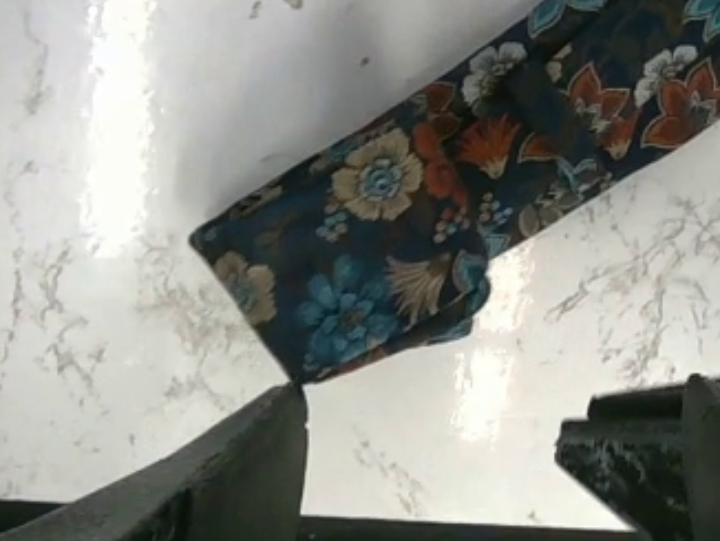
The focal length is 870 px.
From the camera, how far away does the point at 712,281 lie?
1.016 ft

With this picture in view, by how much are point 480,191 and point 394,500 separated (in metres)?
0.130

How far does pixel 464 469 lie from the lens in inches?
13.07

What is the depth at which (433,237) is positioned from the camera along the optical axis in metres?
0.234

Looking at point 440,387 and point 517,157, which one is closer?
point 517,157

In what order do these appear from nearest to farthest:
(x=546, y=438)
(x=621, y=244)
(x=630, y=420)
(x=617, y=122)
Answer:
(x=630, y=420) → (x=617, y=122) → (x=621, y=244) → (x=546, y=438)

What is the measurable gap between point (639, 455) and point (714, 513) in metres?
0.059

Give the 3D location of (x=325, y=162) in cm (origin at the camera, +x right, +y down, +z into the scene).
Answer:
(-0.9, -3.0, 25.0)

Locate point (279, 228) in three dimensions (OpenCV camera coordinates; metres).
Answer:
(-0.021, -0.011, 0.246)

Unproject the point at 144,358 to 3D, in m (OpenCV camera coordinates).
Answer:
(-0.071, 0.030, 0.307)

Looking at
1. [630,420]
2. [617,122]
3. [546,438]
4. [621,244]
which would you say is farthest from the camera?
[546,438]

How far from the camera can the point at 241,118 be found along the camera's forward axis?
0.281 meters

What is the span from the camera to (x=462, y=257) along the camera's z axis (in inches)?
9.32

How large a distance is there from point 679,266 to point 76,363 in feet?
0.700

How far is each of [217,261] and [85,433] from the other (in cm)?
9.9

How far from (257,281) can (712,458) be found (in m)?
0.157

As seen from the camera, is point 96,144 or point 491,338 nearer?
point 96,144

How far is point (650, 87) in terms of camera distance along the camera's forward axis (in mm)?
272

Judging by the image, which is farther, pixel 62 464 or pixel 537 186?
pixel 62 464

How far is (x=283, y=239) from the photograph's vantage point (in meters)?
0.247

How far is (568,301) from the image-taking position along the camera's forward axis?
1.015 ft

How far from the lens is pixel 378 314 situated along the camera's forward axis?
0.242m

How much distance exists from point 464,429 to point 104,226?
0.474 feet
